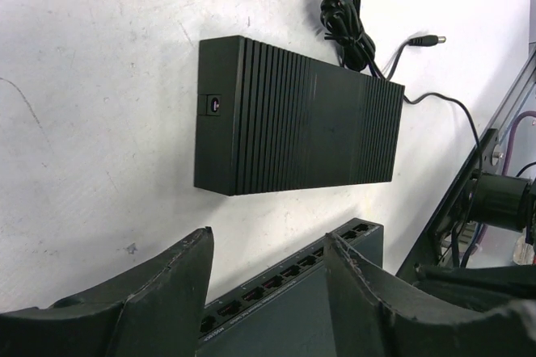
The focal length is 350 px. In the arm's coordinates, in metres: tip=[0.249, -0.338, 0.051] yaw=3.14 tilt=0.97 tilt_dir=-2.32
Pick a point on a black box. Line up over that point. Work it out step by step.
Black box: pixel (298, 116)
Going straight down, the gripper lands at: (212, 217)
Gap right in the image ~ 0.034 m
Gap up in the image ~ 0.050 m
Image right, in the arm's axes = (cos(yaw), sin(yaw)) = (cos(3.14), sin(3.14)) = (-1.000, 0.002)
Image up, in the arm's axes = (-sin(yaw), cos(yaw)) = (-0.002, -1.000)
Move = gap right * image right + gap up * image up = 0.034 * (-1.000, 0.002) + 0.050 * (-0.002, -1.000) = (-0.034, -0.050) m
New position = tip + move = (0.249, -0.338) + (-0.034, -0.050) = (0.215, -0.388) m
Distance to move = sqrt((-0.034)**2 + (-0.050)**2) = 0.060 m
Lined up before moving (within 0.02 m)? 0.060 >= 0.02, so no
